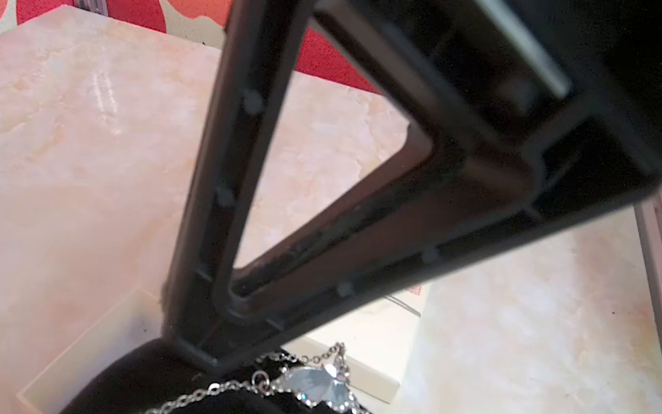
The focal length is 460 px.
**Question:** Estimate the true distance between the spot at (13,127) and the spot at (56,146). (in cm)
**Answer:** Best guess: 5.4 centimeters.

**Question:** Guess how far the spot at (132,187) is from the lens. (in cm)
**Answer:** 36.9 centimeters.

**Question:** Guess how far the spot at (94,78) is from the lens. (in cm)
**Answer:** The spot at (94,78) sits about 48.8 centimeters away.

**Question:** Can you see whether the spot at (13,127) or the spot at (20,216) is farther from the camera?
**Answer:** The spot at (13,127) is further.

